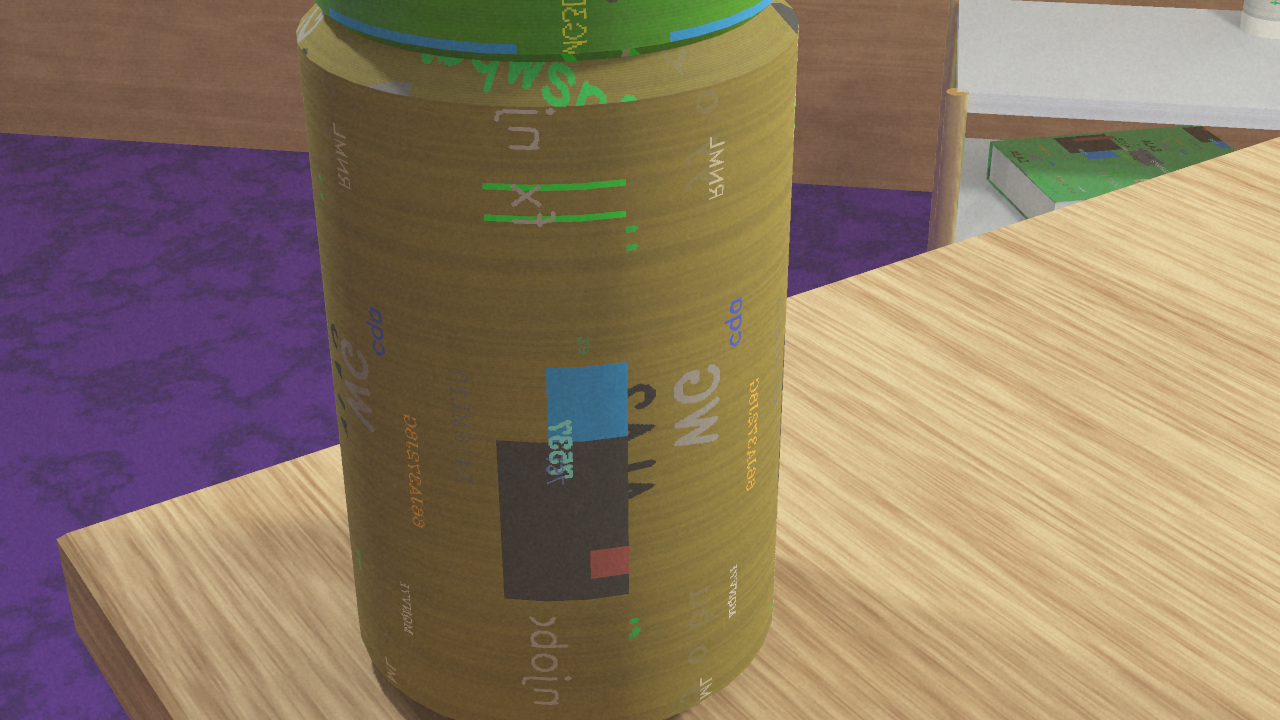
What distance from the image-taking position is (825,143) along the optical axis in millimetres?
2815

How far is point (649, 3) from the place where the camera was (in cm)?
24.8

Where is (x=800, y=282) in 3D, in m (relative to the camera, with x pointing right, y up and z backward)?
(0.244, 0.118, -2.519)

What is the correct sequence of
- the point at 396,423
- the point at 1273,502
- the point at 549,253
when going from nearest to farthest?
the point at 549,253 < the point at 396,423 < the point at 1273,502

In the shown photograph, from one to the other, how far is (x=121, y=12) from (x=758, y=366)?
2.861 metres

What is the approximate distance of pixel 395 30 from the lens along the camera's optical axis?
252mm

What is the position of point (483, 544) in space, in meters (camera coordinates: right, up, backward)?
(-0.027, -0.032, -0.288)

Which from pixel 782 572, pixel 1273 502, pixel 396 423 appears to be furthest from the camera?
pixel 1273 502

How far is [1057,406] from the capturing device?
42.4 cm

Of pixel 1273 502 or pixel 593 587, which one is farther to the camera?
pixel 1273 502

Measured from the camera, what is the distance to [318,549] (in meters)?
0.370

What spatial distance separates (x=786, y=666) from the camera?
33.4 cm

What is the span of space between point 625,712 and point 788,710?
3.5 centimetres

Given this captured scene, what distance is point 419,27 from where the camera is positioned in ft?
0.819

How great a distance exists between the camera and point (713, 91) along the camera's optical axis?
25.7 cm

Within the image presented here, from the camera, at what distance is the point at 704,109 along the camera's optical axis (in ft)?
0.843

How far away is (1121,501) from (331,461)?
188 millimetres

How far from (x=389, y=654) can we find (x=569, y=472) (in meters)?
0.064

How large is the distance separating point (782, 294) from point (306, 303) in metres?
2.229

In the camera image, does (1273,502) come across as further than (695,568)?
Yes

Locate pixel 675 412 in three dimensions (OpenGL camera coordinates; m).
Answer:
(0.006, -0.009, -0.280)

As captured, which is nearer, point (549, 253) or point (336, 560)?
point (549, 253)

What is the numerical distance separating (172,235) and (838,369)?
2.387 m
